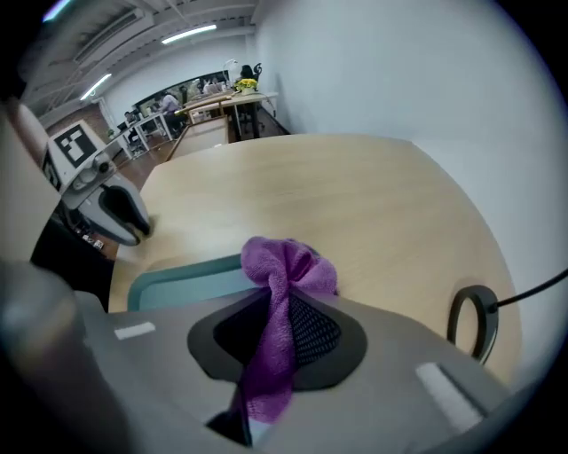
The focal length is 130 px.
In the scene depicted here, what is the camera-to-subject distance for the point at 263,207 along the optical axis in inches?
7.54

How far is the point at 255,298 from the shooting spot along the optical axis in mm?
88

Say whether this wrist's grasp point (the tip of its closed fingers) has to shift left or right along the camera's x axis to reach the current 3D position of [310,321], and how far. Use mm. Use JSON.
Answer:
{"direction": "right", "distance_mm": 25}

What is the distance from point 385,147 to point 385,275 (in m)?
0.414

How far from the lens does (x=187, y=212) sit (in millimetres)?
189

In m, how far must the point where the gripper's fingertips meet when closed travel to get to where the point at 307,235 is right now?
0.080

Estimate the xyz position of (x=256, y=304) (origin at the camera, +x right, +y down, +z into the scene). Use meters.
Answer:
(-0.019, 0.058, 0.086)

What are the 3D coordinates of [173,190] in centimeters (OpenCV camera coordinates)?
(-22.0, -6.7, 22.1)

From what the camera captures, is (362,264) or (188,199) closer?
(362,264)

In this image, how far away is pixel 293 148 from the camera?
11.43 inches

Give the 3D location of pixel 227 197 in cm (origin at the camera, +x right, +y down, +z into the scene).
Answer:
(-8.9, -4.2, 20.5)

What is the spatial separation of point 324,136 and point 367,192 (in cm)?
23.9

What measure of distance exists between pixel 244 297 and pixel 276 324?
0.042m

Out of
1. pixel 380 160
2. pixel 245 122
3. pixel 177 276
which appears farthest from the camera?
pixel 245 122

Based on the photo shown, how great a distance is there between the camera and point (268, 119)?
231.7cm

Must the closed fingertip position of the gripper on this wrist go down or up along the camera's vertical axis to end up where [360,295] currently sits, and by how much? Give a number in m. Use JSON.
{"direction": "down", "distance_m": 0.026}

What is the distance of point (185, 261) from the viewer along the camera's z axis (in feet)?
0.478

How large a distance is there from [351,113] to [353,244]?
3.065 feet

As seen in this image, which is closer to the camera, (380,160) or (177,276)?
(177,276)

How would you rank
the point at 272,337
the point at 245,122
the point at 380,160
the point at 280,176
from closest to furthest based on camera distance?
the point at 272,337
the point at 280,176
the point at 380,160
the point at 245,122

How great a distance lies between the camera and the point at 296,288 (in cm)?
10.4

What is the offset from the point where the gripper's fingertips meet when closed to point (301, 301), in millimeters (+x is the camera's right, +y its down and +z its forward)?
(20, 3, -19)

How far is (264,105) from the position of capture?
7.977 ft

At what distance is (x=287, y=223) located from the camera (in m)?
0.177

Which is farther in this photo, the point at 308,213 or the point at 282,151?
the point at 282,151

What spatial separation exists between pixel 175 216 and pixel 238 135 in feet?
6.464

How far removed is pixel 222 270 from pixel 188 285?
0.047 meters
